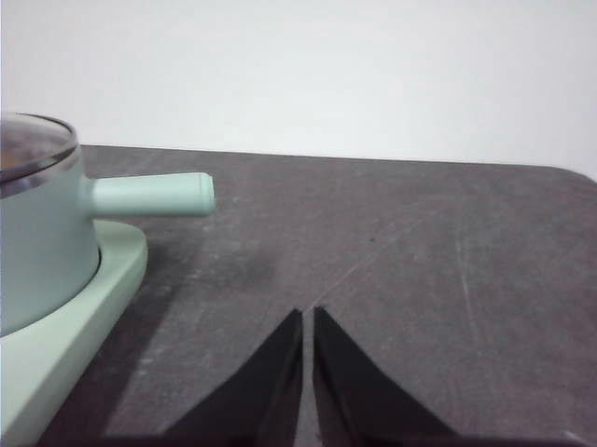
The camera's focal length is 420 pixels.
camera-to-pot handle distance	11.0 inches
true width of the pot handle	1.1 inches
